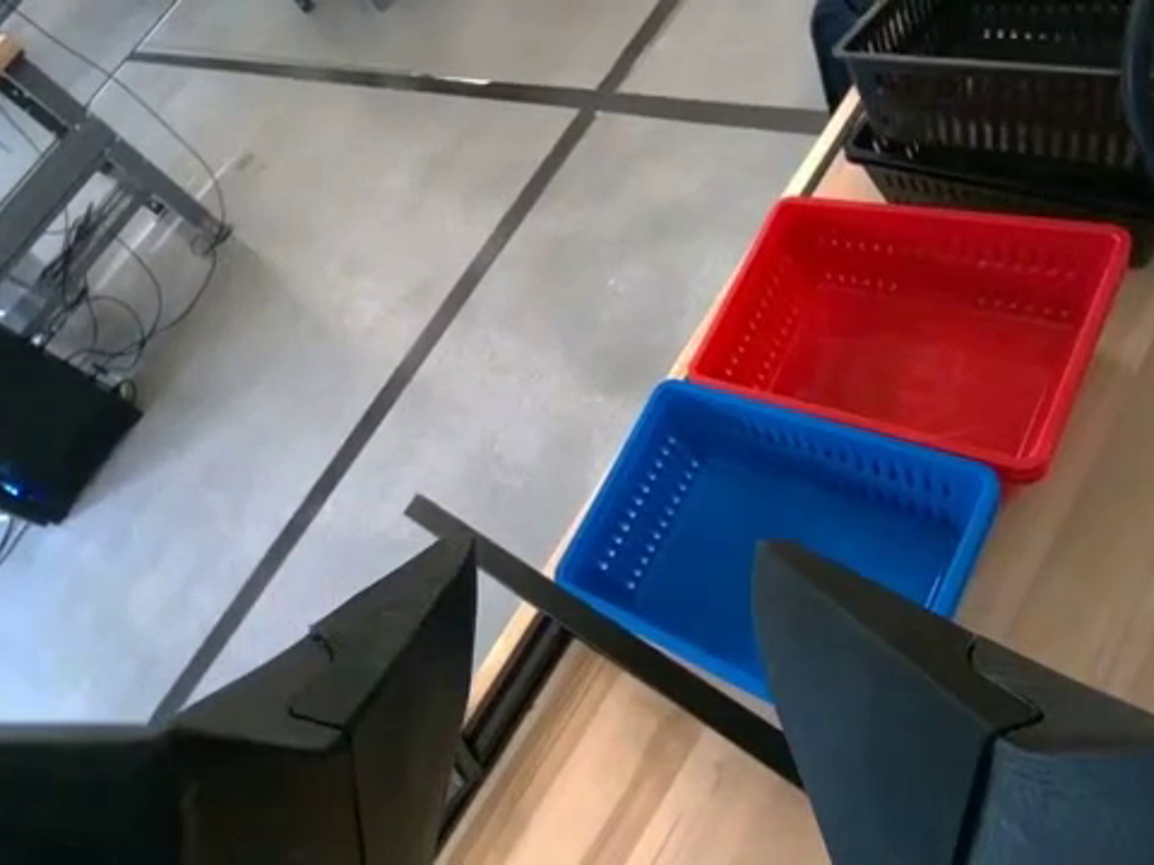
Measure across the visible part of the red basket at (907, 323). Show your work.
Physical size: about 16.0 cm
Edges: (751, 255), (1088, 362)
Apparent size = sqrt((1088 - 751)^2 + (362 - 255)^2) = 354 px
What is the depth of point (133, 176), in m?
3.01
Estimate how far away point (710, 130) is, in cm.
206.2
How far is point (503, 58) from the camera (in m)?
2.76
